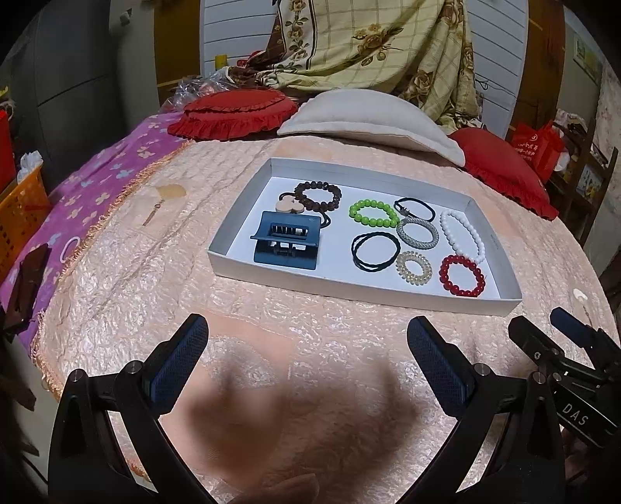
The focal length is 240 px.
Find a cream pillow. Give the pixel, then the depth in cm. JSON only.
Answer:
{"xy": [369, 116], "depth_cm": 44.5}

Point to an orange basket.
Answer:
[19, 209]

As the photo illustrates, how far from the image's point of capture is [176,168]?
1.265 ft

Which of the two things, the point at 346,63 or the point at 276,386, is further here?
the point at 346,63

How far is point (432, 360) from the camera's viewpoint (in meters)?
0.079

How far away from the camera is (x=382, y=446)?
123 mm

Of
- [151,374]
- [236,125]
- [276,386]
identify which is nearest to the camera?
[151,374]

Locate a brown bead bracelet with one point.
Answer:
(318, 196)

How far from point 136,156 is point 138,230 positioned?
1.141 ft

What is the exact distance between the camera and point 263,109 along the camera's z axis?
472 millimetres

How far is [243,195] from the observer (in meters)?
0.275

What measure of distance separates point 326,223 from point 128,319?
240mm

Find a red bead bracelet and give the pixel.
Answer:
[462,275]

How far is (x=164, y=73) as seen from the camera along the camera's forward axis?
2.995ft

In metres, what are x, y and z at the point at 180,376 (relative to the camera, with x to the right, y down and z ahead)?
(-0.049, 0.047, 0.074)

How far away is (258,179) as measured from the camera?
0.310 meters

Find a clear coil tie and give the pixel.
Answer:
[413, 268]

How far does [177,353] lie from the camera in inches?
3.00

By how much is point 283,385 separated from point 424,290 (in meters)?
0.163

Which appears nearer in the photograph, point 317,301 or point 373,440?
point 373,440

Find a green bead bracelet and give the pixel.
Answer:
(373, 213)

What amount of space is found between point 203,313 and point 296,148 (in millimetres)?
356

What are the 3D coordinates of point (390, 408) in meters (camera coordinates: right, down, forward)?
(0.063, 0.116, 0.144)
